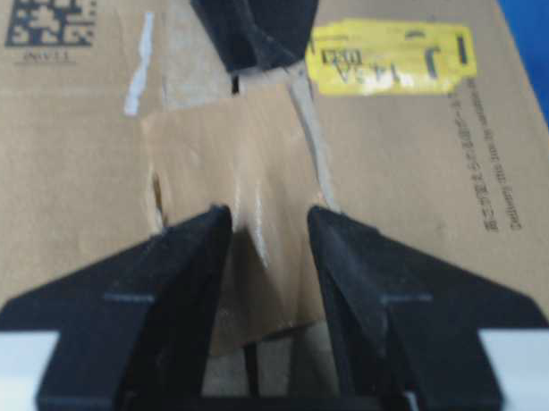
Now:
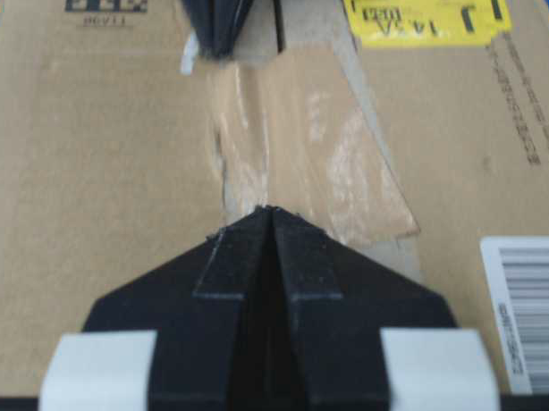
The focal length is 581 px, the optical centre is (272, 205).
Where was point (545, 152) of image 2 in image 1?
[504, 217]
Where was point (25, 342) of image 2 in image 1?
out of view
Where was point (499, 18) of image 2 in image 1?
[464, 62]
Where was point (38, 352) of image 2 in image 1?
out of view
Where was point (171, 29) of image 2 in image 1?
[116, 66]
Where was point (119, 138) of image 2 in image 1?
[53, 189]
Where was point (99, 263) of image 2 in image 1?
hidden
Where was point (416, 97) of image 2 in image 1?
[372, 151]
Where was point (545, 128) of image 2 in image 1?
[504, 187]
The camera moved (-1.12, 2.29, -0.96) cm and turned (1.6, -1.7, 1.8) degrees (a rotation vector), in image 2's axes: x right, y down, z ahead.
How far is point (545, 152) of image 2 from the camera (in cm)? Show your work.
Same point in image 1: (504, 217)
Lens distortion: small
With the camera's turn undone = (504, 217) rotated by (-1.6, 1.7, -1.8) degrees = (525, 226)
Shift in y = 226 - 152 = 74 px
Pixels from centre = 226 - 205 = 21 px
Depth = (focal length * move down - pixels from centre * move ahead) / shift = (581 * 2.29 - 21 * (-0.96)) / 74 = (1330.49 - (-20.16)) / 74 = 1350.65 / 74 = 18.3 cm
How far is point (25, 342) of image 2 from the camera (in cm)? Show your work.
Same point in image 1: out of view, so can't triangulate
Depth ≈ 15.3 cm
